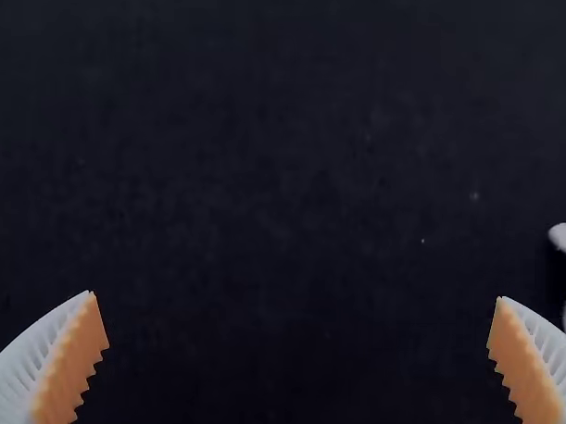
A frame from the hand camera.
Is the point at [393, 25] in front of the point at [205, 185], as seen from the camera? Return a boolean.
False
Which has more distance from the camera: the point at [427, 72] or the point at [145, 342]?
The point at [427, 72]
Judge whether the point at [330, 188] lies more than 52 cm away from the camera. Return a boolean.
False
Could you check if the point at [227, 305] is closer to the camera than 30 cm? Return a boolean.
True
